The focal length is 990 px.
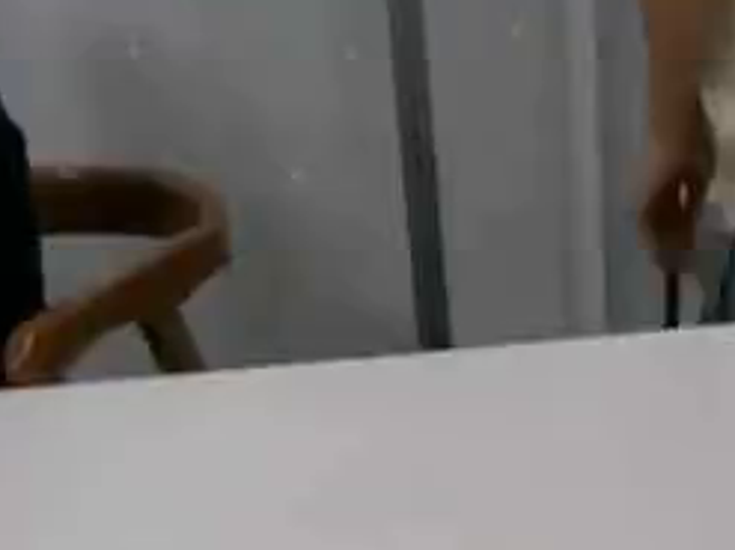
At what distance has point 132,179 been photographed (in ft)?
4.787

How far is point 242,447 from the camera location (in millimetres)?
533

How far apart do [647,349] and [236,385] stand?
251 millimetres

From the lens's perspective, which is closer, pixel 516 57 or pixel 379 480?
pixel 379 480

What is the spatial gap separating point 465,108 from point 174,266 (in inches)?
32.19

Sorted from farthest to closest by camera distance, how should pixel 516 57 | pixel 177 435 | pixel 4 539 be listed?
pixel 516 57, pixel 177 435, pixel 4 539

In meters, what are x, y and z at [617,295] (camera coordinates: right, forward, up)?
(0.393, 1.529, -0.030)

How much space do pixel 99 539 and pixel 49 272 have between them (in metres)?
1.577

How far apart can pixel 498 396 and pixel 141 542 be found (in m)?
0.205

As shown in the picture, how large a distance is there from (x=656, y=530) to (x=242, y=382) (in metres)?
0.295

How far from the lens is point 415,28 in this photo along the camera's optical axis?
70.94 inches

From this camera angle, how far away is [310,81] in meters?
1.846

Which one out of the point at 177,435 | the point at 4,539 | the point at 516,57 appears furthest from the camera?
the point at 516,57

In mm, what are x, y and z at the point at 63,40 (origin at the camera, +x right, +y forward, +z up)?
(-480, 1848, 380)

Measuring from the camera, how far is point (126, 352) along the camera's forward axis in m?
2.003

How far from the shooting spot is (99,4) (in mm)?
1829

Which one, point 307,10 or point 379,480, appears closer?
point 379,480

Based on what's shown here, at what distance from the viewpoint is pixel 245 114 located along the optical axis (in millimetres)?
1866

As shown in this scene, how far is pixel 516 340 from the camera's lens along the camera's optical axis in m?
1.947

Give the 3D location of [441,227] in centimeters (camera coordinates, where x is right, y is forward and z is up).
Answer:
(14.4, 189.0, 8.8)

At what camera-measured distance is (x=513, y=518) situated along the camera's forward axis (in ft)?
1.411

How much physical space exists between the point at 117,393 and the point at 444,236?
131.3 centimetres

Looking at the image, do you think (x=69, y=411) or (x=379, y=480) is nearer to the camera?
(x=379, y=480)
